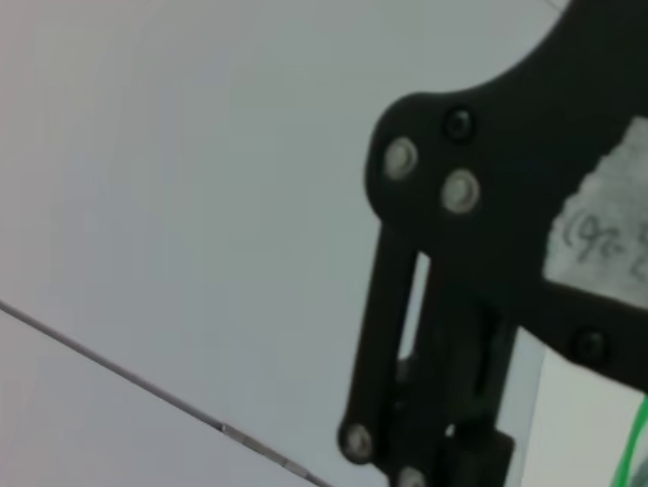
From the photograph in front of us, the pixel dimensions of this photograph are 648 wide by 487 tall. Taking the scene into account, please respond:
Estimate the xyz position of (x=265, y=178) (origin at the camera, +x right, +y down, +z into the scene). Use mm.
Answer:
(-29, -32, 463)

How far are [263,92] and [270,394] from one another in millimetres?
161

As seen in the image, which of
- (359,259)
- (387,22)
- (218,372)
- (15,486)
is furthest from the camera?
(387,22)

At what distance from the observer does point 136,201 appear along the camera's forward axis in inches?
16.51

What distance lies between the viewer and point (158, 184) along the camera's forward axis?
0.429 m

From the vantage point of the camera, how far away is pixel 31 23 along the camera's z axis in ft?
1.388

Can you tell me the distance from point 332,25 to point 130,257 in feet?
0.653

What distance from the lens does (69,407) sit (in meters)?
0.370

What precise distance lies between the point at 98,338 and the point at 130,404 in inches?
1.20

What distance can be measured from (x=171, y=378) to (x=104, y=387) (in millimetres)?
30

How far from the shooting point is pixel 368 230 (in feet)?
1.600

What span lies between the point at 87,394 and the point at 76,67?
152 mm

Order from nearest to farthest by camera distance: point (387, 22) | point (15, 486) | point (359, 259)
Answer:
point (15, 486) → point (359, 259) → point (387, 22)

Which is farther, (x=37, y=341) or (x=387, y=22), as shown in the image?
(x=387, y=22)

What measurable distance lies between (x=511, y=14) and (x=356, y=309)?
27.2 cm

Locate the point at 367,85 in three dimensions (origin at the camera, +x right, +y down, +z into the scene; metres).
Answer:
(0.024, -0.089, 0.526)

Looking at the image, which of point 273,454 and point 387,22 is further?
point 387,22

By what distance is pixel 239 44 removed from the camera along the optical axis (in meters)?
0.485

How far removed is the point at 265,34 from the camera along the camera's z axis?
0.498 metres

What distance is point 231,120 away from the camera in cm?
46.5

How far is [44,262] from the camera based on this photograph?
1.268ft

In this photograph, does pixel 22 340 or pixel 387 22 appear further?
pixel 387 22

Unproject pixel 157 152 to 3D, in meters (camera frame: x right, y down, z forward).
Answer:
(-0.078, -0.042, 0.435)
